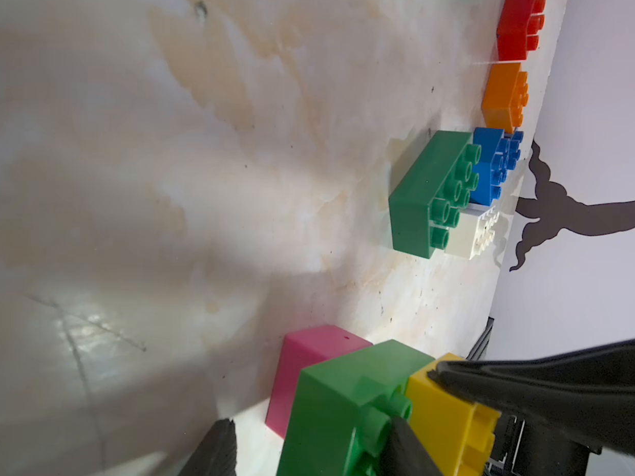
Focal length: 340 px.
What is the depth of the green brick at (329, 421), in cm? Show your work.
Actual span ≈ 2.4 cm
Edges: (293, 405), (384, 445)
Apparent span = √((384 − 293)² + (445 − 405)²) = 99 px
Depth = focal length × actual span ÷ apparent span = 340 × 2.4 ÷ 99 = 8.2 cm
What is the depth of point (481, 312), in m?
0.56
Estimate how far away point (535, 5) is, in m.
0.24
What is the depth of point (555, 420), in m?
0.09
